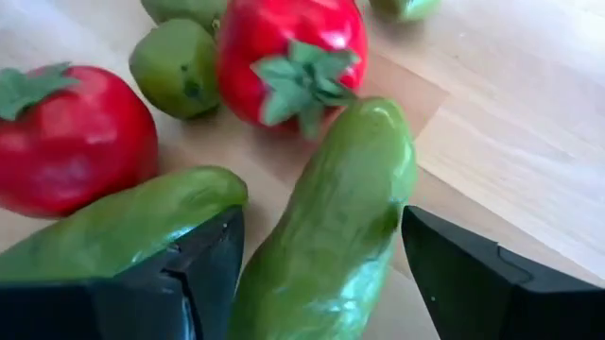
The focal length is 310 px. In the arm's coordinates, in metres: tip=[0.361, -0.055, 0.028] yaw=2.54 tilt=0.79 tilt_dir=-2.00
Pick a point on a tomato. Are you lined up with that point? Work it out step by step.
Tomato: at (284, 57)
Where the gripper would land, going straight down: (332, 223)
Error right in the image ~ -0.016 m
Error up in the image ~ 0.063 m
Image right, in the arm's axes = (cos(yaw), sin(yaw)) = (cos(2.54), sin(2.54)) = (-0.824, 0.566)
Image up, in the arm's axes = (-sin(yaw), cos(yaw)) = (-0.566, -0.824)
Move = error right * image right + error up * image up = -0.016 * (-0.824, 0.566) + 0.063 * (-0.566, -0.824) = (-0.022, -0.061) m
Target = tip + move = (0.361, -0.055) + (-0.022, -0.061) = (0.339, -0.116) m
Length of the move = sqrt((-0.022)**2 + (-0.061)**2) = 0.065 m
Lined up (within 0.02 m)? 0.065 >= 0.02, so no
